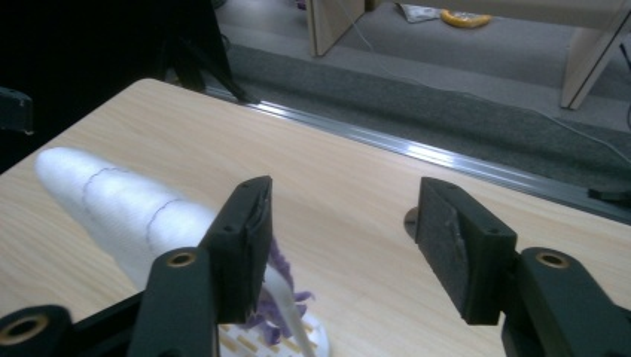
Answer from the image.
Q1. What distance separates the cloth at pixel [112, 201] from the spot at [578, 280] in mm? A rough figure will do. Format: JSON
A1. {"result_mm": 163}

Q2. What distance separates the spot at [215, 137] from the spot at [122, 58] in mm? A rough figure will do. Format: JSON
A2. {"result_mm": 1003}

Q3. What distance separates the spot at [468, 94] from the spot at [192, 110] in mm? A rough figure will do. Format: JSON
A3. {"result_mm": 1298}

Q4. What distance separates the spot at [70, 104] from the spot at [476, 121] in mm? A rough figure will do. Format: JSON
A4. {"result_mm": 1486}

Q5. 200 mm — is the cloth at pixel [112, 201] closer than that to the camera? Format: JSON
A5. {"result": true}

